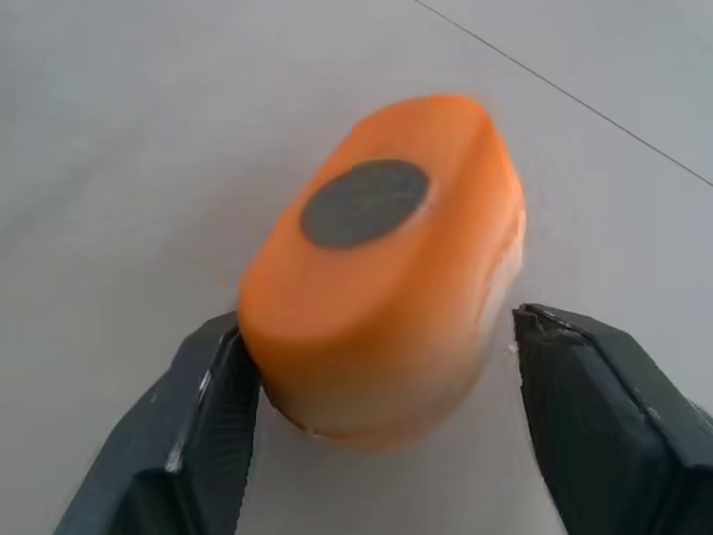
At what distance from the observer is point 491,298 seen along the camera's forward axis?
0.255 ft

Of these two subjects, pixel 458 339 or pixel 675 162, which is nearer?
pixel 458 339

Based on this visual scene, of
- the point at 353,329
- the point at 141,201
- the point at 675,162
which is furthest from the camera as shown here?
the point at 675,162

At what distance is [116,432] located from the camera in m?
0.06

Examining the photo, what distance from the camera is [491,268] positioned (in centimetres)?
7.7

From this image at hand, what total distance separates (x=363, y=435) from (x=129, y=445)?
1.35 inches

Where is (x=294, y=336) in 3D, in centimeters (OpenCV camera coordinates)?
(-0.9, 1.0, 6.7)

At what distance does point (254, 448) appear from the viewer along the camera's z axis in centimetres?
7.9

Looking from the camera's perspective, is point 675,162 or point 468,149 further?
point 675,162

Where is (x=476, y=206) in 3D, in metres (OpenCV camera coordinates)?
(0.019, -0.010, 0.077)

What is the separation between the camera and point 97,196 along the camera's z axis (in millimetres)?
117

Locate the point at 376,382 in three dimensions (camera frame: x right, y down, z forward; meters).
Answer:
(0.003, 0.017, 0.067)

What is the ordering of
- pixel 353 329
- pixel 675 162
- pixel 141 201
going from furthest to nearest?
1. pixel 675 162
2. pixel 141 201
3. pixel 353 329

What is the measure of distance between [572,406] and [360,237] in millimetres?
41

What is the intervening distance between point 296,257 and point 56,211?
3.01 inches

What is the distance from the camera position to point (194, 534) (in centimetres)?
6.0

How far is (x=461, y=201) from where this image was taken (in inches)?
2.96

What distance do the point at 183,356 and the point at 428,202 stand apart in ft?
0.15

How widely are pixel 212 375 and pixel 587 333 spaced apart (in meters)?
0.06

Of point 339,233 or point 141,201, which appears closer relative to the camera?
point 339,233

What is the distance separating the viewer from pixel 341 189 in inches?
3.20

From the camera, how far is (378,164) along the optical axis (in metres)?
0.08
